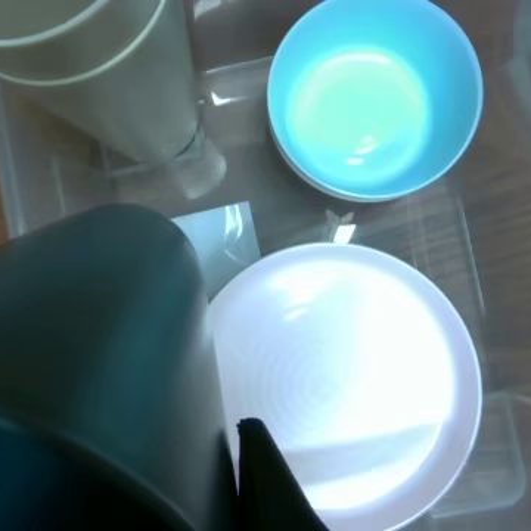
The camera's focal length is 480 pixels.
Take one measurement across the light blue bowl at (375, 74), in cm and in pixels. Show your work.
True size ≈ 12.1 cm
Opposite edges: (269, 101), (481, 101)
Apparent size = 481 - 269 = 212 px
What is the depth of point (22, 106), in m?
0.23
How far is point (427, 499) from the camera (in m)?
0.30
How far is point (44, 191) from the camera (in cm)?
24.0
